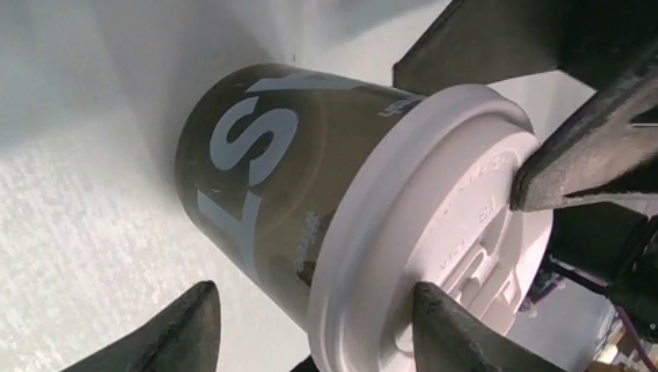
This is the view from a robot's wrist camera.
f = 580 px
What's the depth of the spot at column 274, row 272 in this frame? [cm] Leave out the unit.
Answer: 15.1
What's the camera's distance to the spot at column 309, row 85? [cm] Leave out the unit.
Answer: 16.7
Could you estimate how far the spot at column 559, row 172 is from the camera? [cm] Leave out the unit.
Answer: 15.5
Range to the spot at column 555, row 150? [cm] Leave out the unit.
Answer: 15.2
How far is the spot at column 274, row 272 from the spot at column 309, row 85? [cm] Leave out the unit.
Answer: 5.4
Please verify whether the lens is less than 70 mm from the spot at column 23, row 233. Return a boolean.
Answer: False
